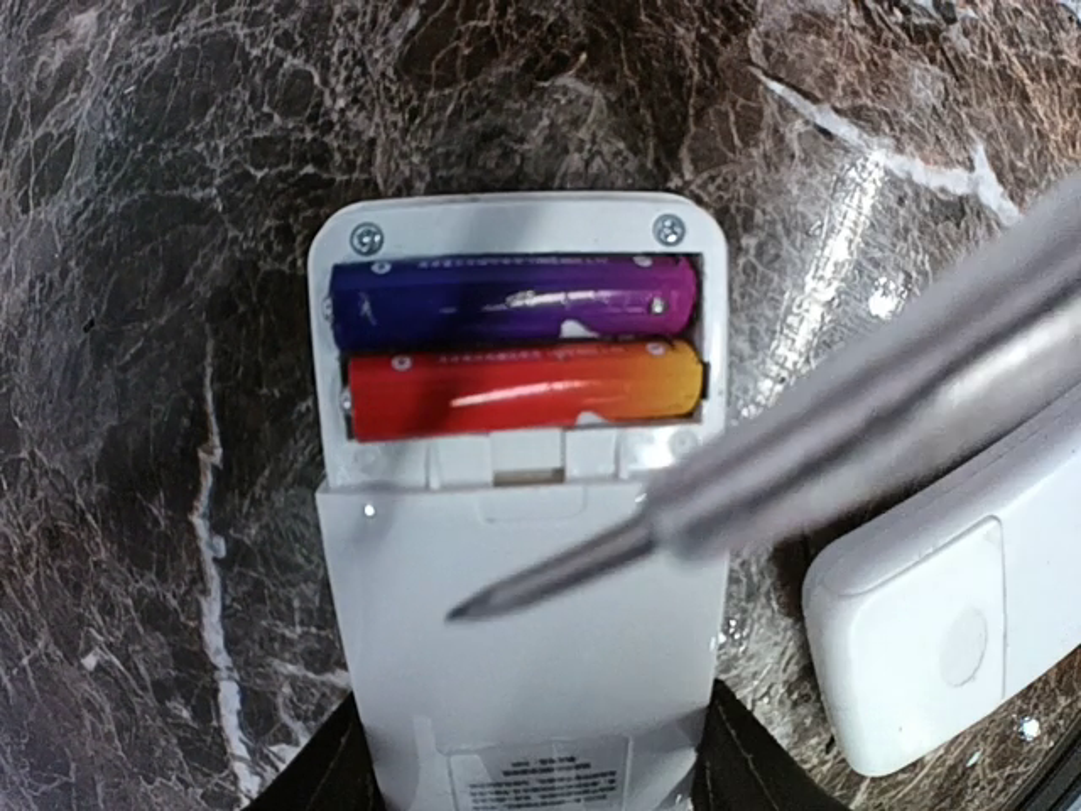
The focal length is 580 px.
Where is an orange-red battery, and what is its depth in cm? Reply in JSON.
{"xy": [531, 387], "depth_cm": 6.6}
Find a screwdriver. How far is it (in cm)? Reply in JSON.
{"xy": [977, 355], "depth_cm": 8.1}
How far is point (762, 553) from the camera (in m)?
0.090
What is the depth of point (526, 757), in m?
0.078
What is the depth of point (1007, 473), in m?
0.072
